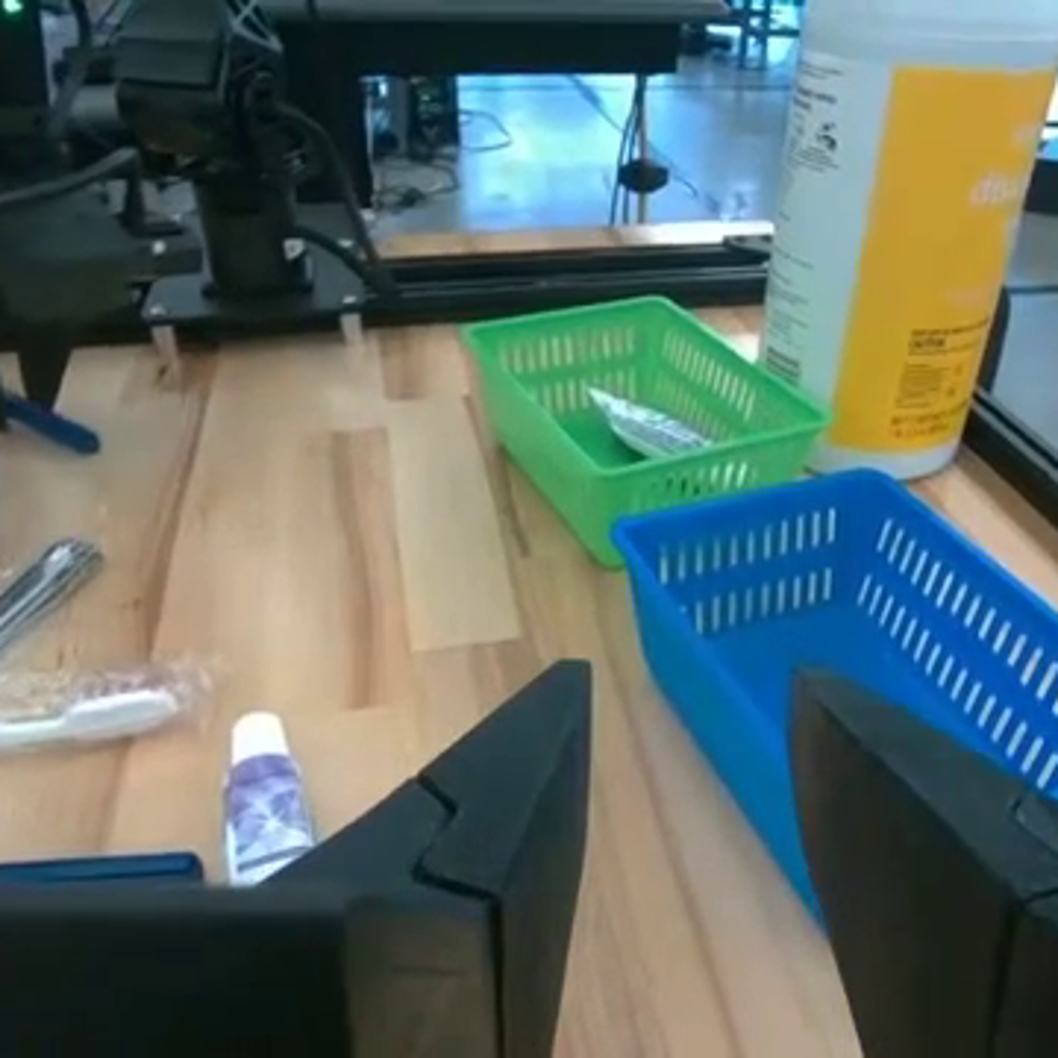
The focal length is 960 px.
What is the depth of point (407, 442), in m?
0.48
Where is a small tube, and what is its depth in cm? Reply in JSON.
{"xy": [268, 824], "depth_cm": 26.3}
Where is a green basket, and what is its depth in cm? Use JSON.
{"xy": [636, 351], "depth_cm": 50.0}
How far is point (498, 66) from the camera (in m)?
0.88
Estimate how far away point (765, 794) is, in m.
0.28
